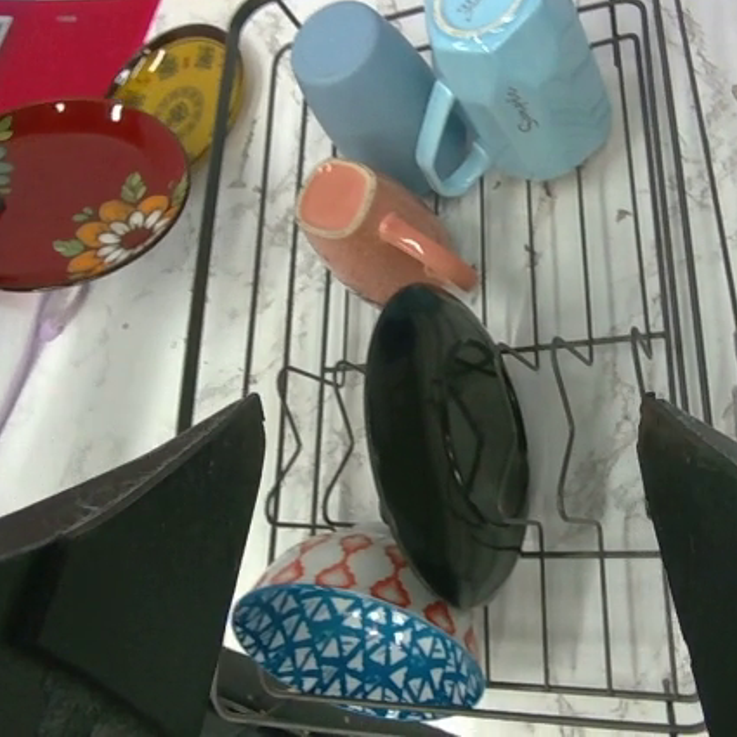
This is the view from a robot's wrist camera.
- The rack located at x=602, y=260 should sit in the middle of the final image. Trimming is not allowed, only adding canvas: which side, right or left?
- Right.
- Would tapping the blue mug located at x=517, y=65 from the right move it closer to the middle of the image?
- Yes.
